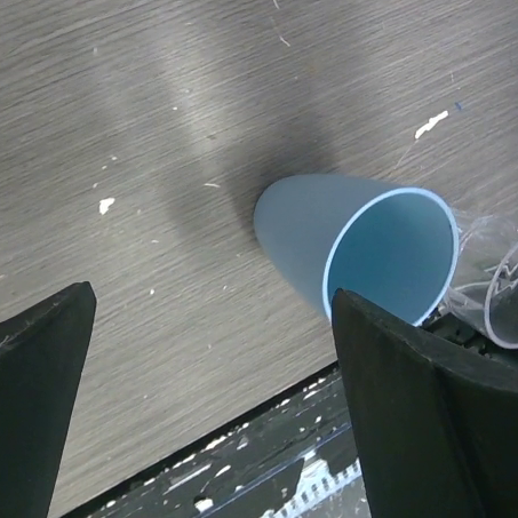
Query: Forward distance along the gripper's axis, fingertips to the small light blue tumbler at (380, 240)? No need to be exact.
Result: About 0.09 m.
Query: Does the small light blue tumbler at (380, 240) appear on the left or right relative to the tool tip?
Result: Right.
